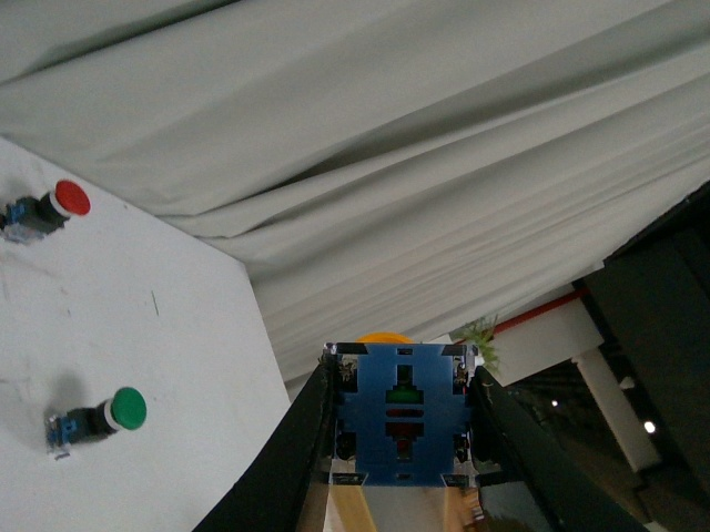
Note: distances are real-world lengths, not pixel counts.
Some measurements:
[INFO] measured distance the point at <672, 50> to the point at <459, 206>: 17.6 in
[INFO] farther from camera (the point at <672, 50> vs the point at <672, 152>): the point at <672, 152>
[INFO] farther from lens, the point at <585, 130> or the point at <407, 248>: the point at <407, 248>
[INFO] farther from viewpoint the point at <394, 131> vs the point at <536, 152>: the point at <536, 152>
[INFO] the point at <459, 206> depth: 38.6 in
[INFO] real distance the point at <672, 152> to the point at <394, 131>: 35.6 in
